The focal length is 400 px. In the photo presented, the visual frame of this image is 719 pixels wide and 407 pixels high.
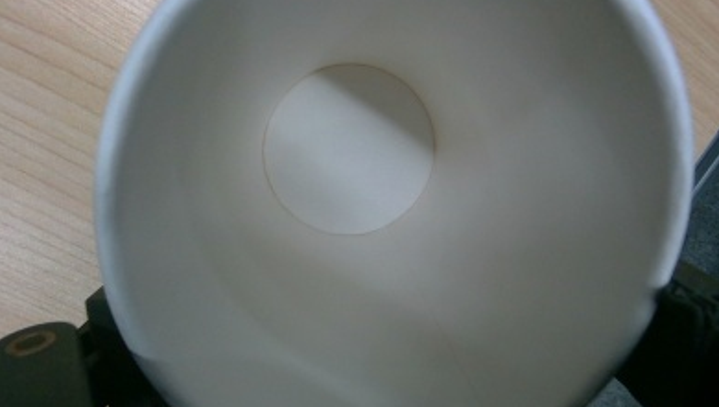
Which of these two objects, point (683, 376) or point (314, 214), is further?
point (314, 214)

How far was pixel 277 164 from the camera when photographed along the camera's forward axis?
0.132m

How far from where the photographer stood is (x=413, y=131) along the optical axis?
137 mm

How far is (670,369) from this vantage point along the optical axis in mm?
66

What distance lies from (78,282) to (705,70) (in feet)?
0.856

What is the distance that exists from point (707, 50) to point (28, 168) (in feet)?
0.861

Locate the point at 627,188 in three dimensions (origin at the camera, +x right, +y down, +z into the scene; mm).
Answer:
(49, -3, 73)

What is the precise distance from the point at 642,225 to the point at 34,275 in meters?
0.186

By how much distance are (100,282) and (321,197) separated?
90 mm

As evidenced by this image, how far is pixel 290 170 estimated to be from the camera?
0.134 meters

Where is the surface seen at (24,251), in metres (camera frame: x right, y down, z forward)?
(-0.121, 0.017, 0.143)

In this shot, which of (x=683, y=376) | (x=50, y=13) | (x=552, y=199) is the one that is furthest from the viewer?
(x=50, y=13)

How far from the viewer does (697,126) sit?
6.70 inches

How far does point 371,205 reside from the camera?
0.476 feet

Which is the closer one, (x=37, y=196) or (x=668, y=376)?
(x=668, y=376)

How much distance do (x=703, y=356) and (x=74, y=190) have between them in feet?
0.579

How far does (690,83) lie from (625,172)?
0.136m

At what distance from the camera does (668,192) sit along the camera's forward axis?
67 millimetres

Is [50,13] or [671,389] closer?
[671,389]

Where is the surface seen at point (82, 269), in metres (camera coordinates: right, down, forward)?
(-0.103, 0.025, 0.146)

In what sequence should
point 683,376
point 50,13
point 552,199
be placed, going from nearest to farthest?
point 683,376
point 552,199
point 50,13

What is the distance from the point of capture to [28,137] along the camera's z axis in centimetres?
13.6

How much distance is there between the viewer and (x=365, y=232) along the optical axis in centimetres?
14.8
